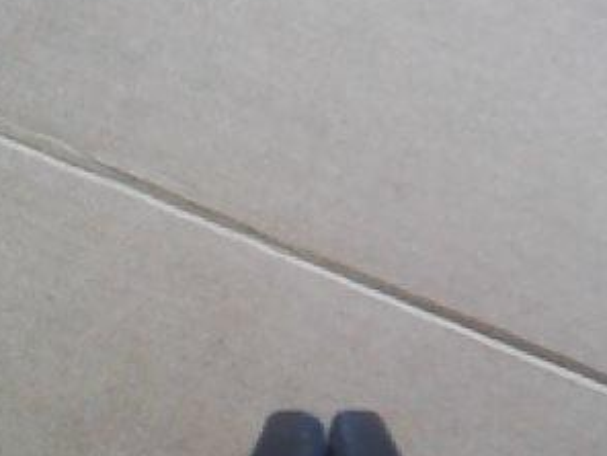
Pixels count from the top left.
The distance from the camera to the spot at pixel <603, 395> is 222 mm.
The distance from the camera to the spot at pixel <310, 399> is 222 mm.
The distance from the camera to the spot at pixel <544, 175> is 239 mm.
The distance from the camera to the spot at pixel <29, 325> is 229 mm.
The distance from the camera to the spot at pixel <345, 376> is 224 mm.
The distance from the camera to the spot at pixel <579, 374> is 224 mm.
